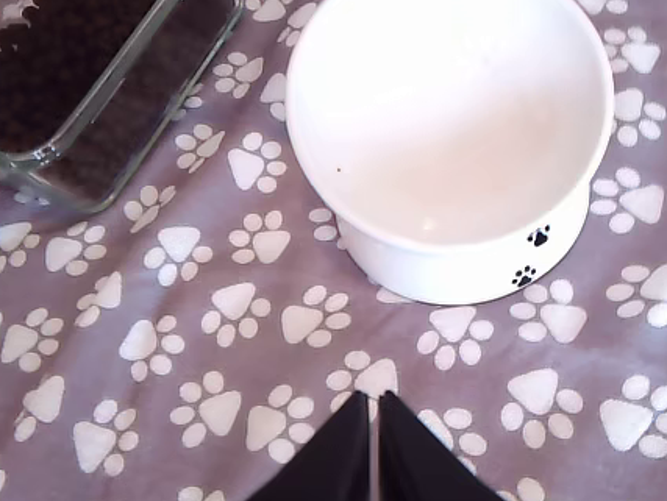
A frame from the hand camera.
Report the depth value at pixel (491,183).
29.8 cm

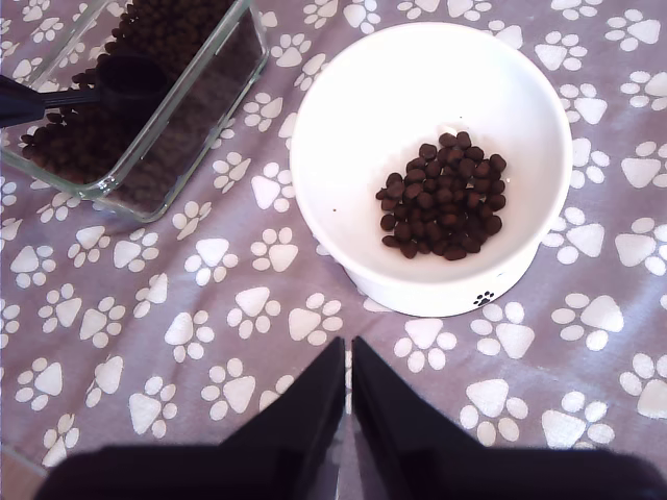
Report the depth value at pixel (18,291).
33.2 cm

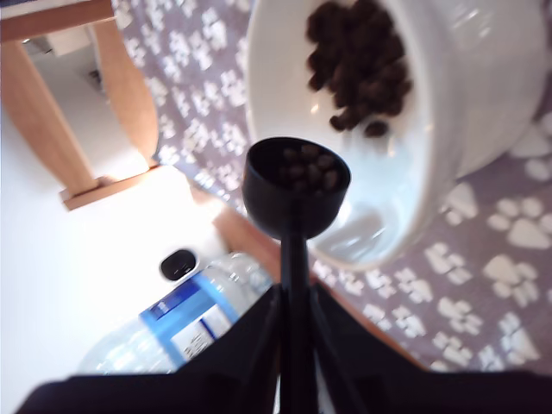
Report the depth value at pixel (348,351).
8.6 cm

